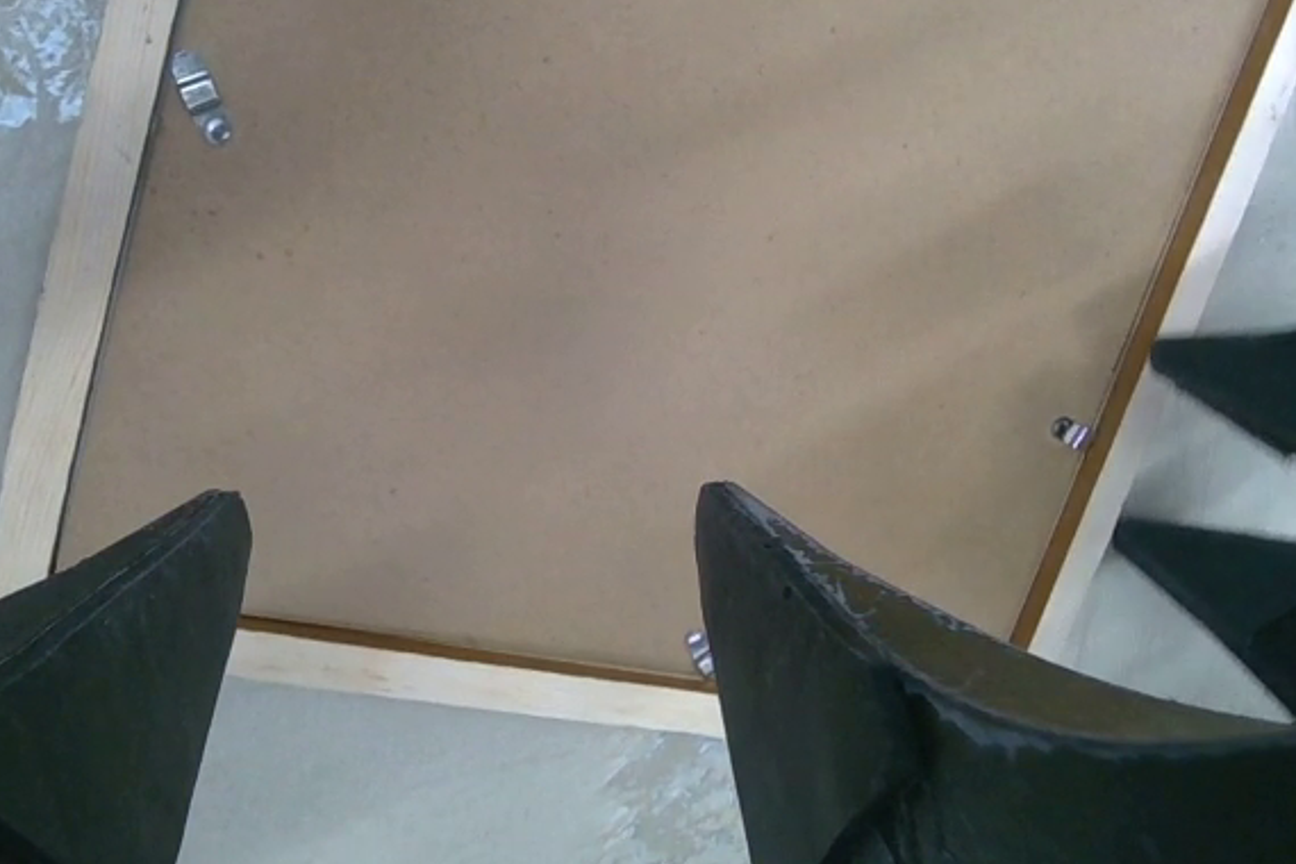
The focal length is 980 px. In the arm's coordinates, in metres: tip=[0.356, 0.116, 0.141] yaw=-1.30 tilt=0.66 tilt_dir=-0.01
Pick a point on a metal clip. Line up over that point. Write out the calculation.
Metal clip: pixel (192, 76)
Spot straight below the gripper: (396, 342)
Offset right in the picture ≈ -0.050 m
Offset up in the picture ≈ 0.070 m
Picture right, in the arm's axes = (cos(yaw), sin(yaw)) = (cos(-1.30), sin(-1.30)) = (0.267, -0.964)
Picture up, in the arm's axes = (-sin(yaw), cos(yaw)) = (0.964, 0.267)
Move = offset right × picture right + offset up × picture up = -0.050 × (0.267, -0.964) + 0.070 × (0.964, 0.267) = (0.054, 0.067) m
Target = tip + move = (0.356, 0.116) + (0.054, 0.067) = (0.410, 0.183) m
Length of the move = √(0.054² + 0.067²) = 0.086 m
Lined up already (within 0.02 m)? 0.086 ≥ 0.02, so no
